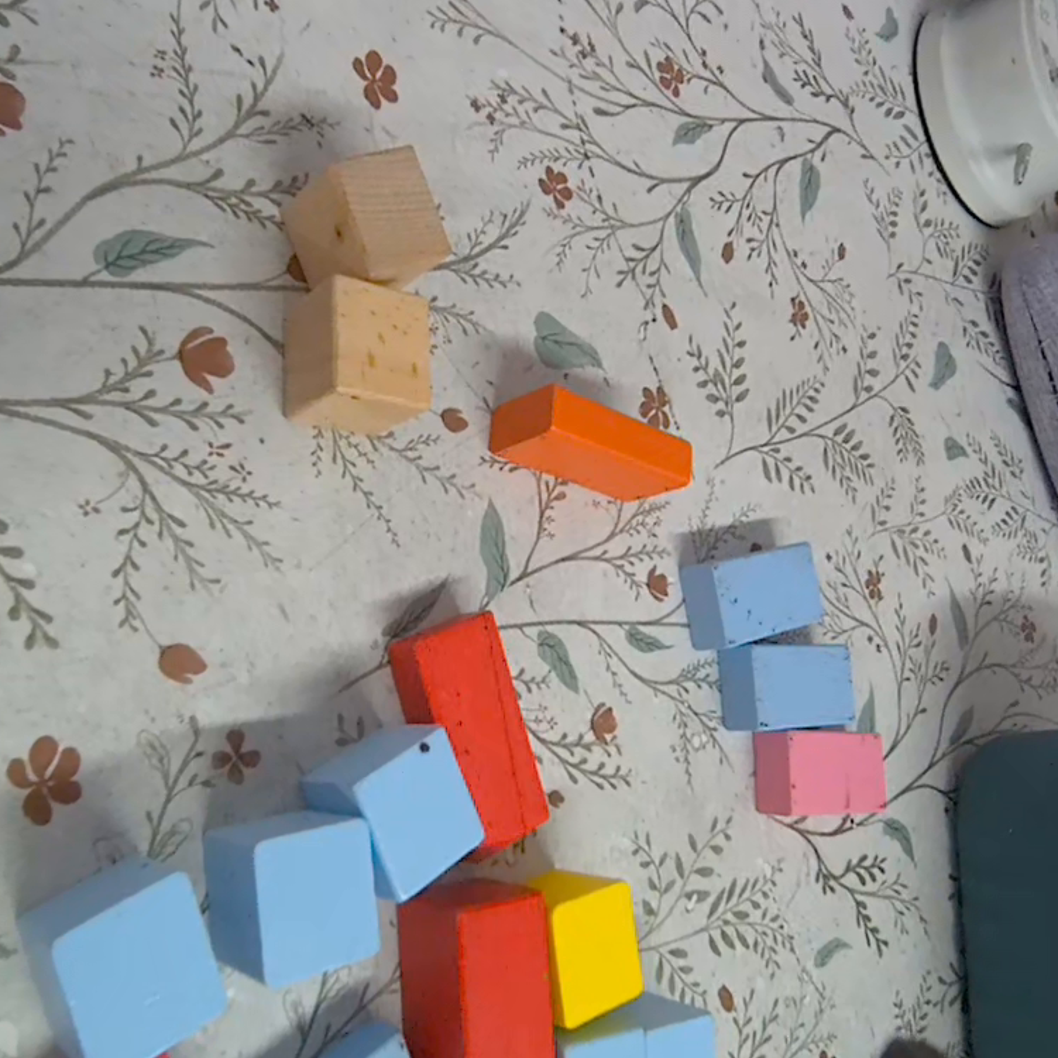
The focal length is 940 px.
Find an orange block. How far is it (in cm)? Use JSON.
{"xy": [564, 438], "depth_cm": 28.6}
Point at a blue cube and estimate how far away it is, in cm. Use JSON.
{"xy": [113, 937], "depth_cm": 19.2}
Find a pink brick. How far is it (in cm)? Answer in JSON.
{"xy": [818, 766], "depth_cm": 35.3}
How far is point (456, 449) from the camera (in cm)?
29.7
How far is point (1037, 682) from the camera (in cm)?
49.1
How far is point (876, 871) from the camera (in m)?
0.39
